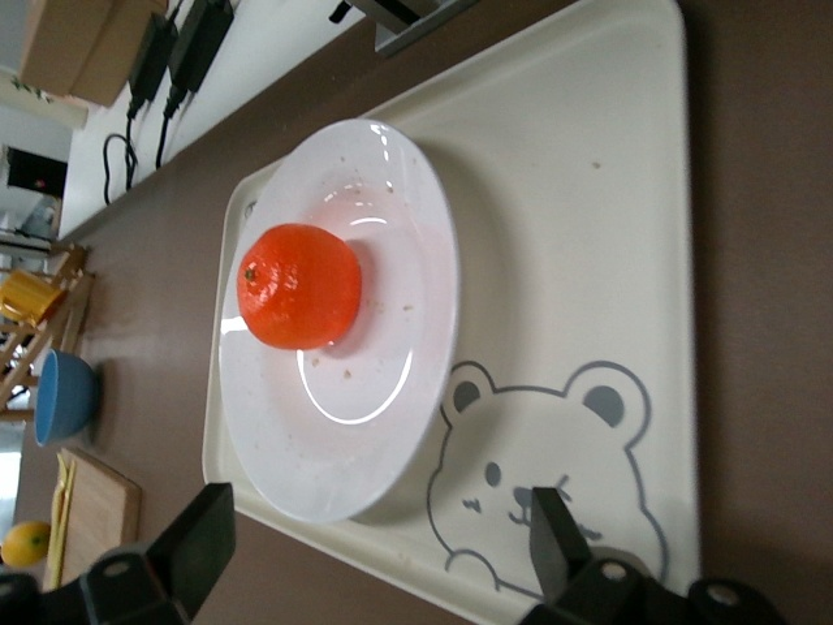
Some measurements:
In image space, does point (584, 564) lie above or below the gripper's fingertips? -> Below.
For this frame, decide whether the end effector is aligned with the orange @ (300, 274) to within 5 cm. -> No.
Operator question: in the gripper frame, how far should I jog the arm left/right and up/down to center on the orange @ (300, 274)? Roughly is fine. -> Left: 5 cm, up: 7 cm.
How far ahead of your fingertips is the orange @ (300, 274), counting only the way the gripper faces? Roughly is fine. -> 12 cm.
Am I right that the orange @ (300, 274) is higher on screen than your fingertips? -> Yes.
